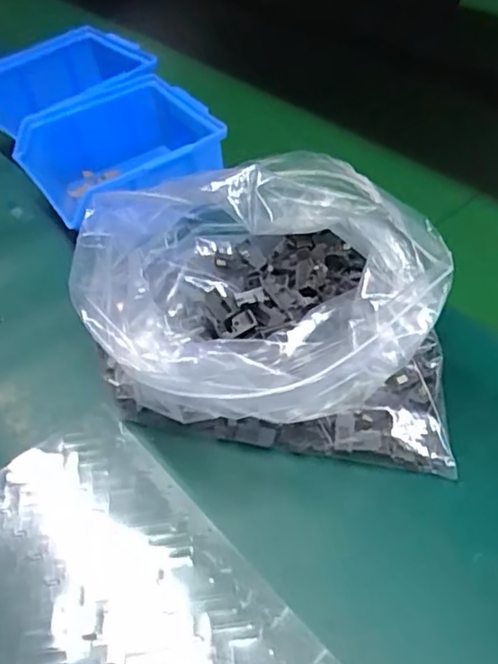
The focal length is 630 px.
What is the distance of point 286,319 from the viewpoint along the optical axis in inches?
13.88

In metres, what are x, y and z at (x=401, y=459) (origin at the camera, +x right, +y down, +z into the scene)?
(0.079, 0.066, 0.325)

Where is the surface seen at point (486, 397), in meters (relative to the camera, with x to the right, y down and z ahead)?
(0.138, 0.038, 0.359)

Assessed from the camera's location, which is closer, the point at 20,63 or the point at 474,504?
the point at 474,504

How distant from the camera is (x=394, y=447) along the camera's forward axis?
32.5cm

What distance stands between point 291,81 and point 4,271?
83.4 centimetres

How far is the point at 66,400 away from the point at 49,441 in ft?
0.104

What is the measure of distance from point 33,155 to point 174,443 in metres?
0.293

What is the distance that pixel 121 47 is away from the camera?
1.910ft

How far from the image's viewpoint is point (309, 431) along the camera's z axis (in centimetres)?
33.9

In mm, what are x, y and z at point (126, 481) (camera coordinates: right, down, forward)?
(-65, 79, 341)

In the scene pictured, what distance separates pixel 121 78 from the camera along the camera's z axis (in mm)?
523

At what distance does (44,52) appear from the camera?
574 mm

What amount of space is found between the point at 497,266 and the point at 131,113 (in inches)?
12.60

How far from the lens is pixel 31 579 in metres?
0.310

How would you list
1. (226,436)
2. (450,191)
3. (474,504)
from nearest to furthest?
(474,504), (226,436), (450,191)

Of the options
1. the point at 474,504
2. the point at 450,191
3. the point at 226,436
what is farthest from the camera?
the point at 450,191

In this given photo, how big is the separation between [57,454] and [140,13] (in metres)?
0.986

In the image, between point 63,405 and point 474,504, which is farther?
point 63,405

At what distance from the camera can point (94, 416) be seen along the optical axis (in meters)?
0.368

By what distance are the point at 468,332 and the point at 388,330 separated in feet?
0.401

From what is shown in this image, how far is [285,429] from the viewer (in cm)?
34.1
